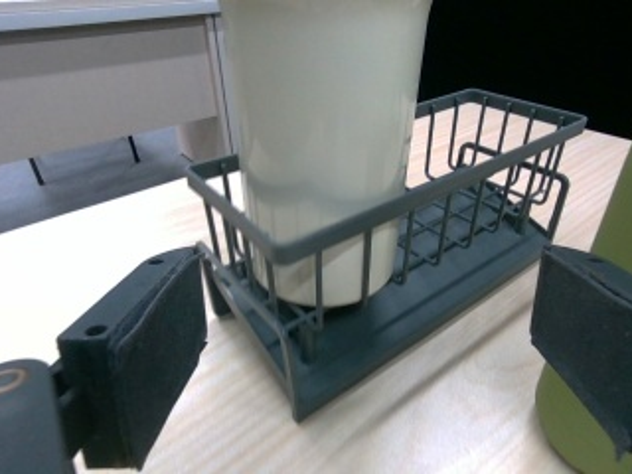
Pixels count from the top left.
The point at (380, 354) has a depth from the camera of 9.0 in.
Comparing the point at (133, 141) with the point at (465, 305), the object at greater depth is the point at (133, 141).
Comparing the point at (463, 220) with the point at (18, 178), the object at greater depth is the point at (18, 178).
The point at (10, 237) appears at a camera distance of 14.2 in.
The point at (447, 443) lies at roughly 7.8 in from the camera.
